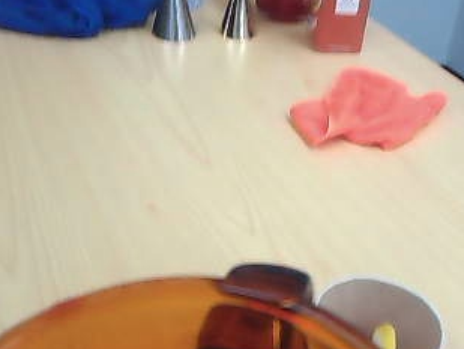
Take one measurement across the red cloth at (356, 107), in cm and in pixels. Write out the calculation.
Physical span ≈ 16.1 cm
Opposite edges: (295, 104), (437, 112)
Span in pixels = √((437 - 295)² + (112 - 104)²) = 142 px
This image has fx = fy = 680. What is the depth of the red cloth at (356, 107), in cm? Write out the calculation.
Depth = focal length × physical span / span in pixels = 680 × 16.1 / 142 = 77.1 cm
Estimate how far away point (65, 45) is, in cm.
87.8
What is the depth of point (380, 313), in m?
0.420
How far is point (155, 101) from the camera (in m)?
0.776
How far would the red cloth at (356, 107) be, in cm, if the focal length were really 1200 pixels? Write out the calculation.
Depth = focal length × physical span / span in pixels = 1200 × 16.1 / 142 = 136.1 cm
